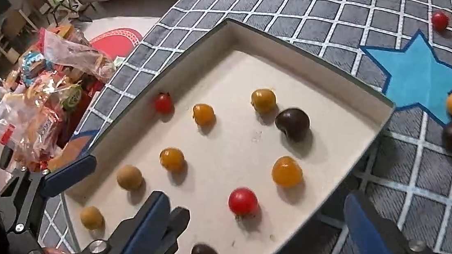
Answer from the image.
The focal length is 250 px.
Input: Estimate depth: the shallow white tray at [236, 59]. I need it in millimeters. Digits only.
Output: 280
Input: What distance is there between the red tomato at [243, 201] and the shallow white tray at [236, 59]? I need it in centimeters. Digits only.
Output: 16.7
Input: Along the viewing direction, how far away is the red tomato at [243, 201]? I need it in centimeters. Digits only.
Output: 17.9
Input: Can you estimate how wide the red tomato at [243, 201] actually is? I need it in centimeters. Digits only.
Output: 2.1
